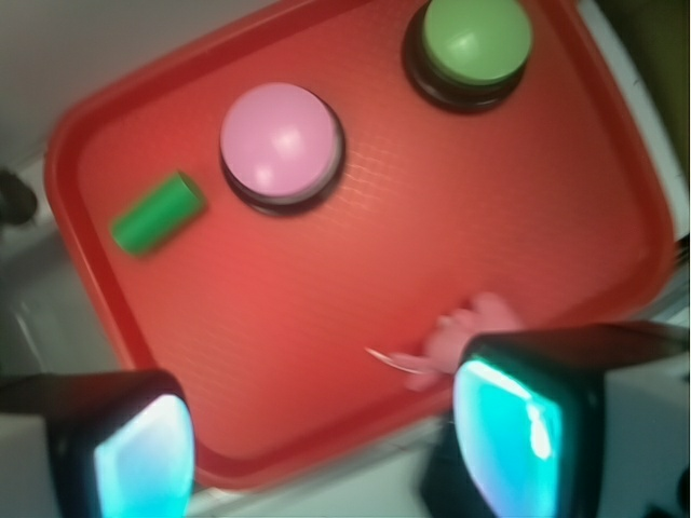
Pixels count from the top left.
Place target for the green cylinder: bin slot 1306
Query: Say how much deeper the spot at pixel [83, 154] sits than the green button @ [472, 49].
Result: Depth difference is 4.4 centimetres.
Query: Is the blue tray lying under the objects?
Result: The tray under the objects is red, not blue.
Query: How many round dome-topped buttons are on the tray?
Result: Two
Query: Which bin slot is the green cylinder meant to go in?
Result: Slot 1306
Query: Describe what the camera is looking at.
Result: The camera looks down at a red tray with rounded corners, set at an angle on a pale surface. On it are a pink-topped button, a green-topped button, a green cylinder and a soft-looking pink object with a thin pale strand. Two dark gripper fingers with glowing cyan faces reach in from the bottom of the view.
